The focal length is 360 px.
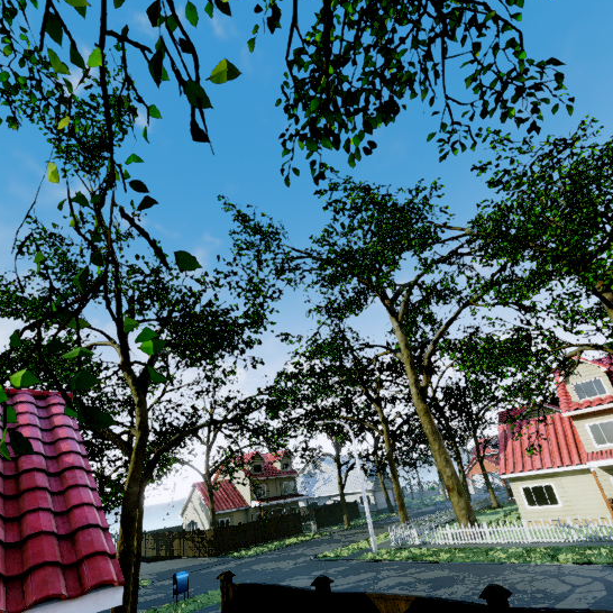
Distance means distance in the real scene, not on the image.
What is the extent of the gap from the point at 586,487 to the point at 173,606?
2412 centimetres

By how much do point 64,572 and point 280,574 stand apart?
21.0 meters

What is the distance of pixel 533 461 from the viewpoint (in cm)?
2403

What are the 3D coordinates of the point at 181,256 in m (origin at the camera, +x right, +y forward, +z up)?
(-0.46, 1.31, 0.18)

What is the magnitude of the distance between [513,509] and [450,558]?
19.5 meters

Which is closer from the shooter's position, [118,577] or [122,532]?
[118,577]

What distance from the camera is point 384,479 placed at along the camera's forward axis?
176ft

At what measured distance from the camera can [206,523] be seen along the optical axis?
37.9 meters

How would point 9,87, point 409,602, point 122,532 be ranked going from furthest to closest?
point 122,532
point 9,87
point 409,602

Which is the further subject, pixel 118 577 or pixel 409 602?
pixel 409 602

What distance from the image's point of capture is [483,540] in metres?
21.0

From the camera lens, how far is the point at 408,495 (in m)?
70.1

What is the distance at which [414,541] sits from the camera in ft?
76.9

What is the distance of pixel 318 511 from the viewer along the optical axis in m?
41.6

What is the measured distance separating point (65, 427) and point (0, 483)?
1.72 metres

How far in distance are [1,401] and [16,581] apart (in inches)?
172

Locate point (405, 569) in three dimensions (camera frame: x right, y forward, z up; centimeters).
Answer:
(501, 1783, -1345)

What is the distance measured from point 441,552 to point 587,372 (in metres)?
14.1

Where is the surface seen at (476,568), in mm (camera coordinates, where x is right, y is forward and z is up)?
(7842, 16401, -12209)

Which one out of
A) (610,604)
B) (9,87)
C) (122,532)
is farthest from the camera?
(610,604)

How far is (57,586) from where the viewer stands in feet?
12.2

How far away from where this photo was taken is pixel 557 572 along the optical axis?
14.4 m
